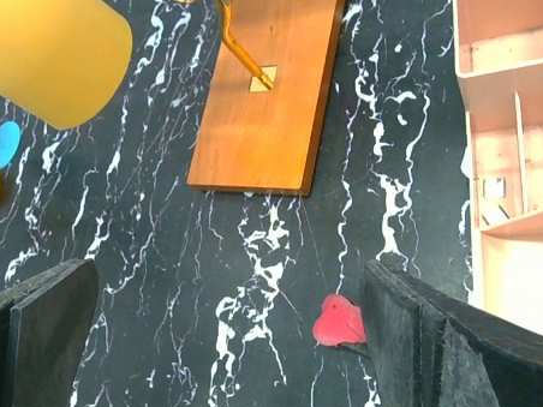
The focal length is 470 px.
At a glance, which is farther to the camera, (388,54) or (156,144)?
(156,144)

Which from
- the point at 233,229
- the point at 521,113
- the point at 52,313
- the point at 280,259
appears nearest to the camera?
the point at 52,313

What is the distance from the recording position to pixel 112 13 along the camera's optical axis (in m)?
0.273

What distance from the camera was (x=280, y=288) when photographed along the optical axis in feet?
1.273

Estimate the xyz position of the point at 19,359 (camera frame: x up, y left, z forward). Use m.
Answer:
(-0.033, 0.053, 0.096)

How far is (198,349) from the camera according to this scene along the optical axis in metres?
0.406

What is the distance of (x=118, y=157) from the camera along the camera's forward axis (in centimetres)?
53.0

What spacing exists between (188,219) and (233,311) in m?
0.106

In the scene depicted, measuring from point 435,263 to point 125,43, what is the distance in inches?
9.90

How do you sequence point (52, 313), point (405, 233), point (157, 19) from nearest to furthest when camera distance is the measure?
1. point (52, 313)
2. point (405, 233)
3. point (157, 19)

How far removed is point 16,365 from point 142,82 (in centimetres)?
49.9

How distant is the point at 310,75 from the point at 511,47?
15.4 cm

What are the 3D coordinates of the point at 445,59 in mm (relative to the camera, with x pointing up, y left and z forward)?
(114, -138, 384)

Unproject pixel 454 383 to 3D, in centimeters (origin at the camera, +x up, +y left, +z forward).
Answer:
(-3.3, -3.3, 8.7)

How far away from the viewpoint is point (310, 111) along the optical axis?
0.403 metres

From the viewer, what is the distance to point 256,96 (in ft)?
1.428

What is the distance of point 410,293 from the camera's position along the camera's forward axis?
0.111 metres

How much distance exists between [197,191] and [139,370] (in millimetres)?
177

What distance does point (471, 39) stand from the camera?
1.204ft

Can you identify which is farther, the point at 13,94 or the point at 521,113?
the point at 521,113

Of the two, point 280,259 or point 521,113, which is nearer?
point 521,113

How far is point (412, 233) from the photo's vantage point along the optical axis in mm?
353
